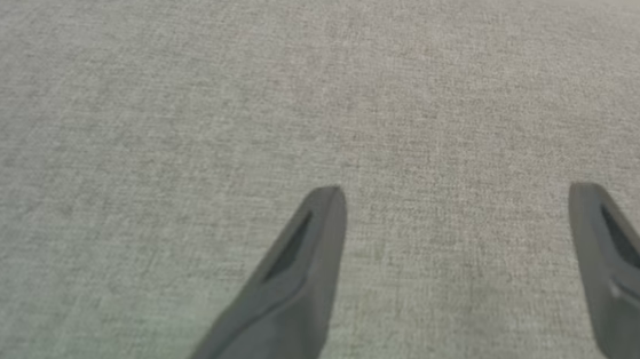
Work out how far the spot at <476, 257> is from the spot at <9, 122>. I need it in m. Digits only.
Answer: 0.151
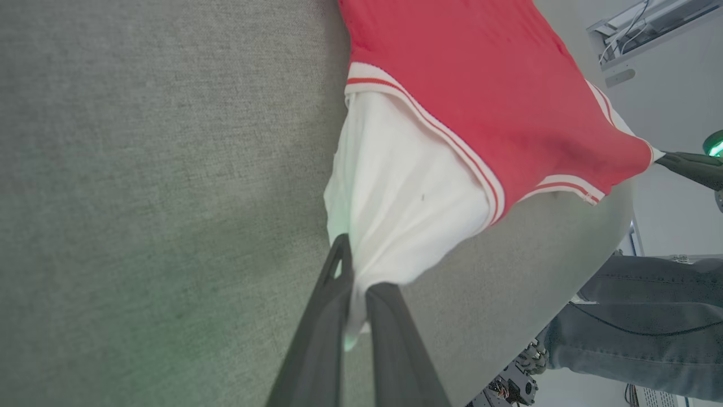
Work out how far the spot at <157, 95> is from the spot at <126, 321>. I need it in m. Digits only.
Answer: 0.108
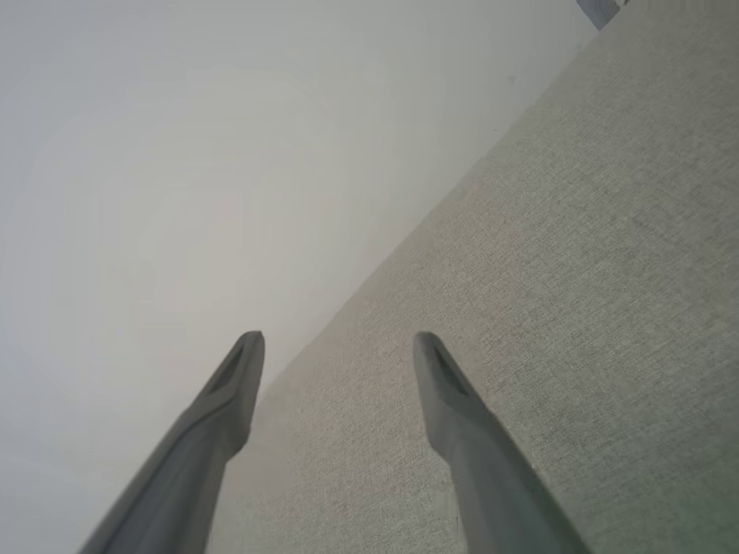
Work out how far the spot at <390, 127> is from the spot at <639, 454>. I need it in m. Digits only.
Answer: 0.448
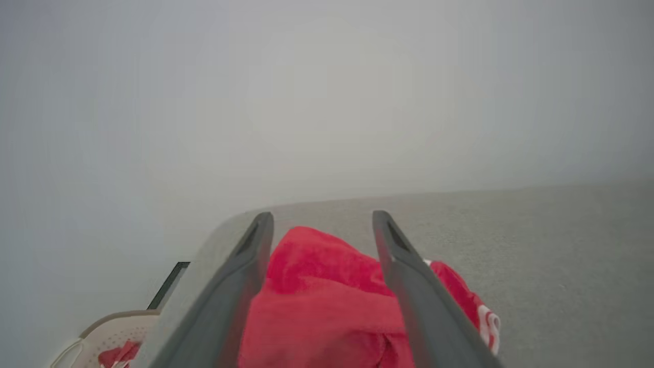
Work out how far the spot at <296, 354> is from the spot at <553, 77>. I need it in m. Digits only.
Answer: 0.567
